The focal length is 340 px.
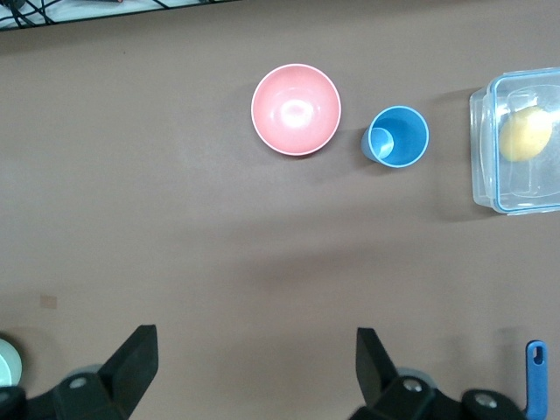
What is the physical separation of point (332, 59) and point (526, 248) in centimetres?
46.7

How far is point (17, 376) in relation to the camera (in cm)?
58.7

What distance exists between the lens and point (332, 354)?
603 millimetres

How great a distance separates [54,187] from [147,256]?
19.7 centimetres

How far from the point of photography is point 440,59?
0.555 metres

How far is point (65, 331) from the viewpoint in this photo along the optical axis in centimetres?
60.0

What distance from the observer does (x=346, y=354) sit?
603 mm

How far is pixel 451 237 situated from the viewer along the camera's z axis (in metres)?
0.583

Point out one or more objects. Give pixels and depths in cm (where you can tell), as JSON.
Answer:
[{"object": "blue cup", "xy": [395, 136], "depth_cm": 54.7}, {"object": "clear box", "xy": [516, 151]}]

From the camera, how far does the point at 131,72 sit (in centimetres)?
55.8

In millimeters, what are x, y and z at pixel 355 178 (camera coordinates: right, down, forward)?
(124, -56, 574)

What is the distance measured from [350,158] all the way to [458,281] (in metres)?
0.288

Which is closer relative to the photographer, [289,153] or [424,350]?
[289,153]

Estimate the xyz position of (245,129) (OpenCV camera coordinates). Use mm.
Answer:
(-62, -138, 567)

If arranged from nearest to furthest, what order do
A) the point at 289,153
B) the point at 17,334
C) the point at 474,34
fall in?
1. the point at 289,153
2. the point at 474,34
3. the point at 17,334

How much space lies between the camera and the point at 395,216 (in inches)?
22.83

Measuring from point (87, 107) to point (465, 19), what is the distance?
2.109ft

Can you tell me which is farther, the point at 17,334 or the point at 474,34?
the point at 17,334
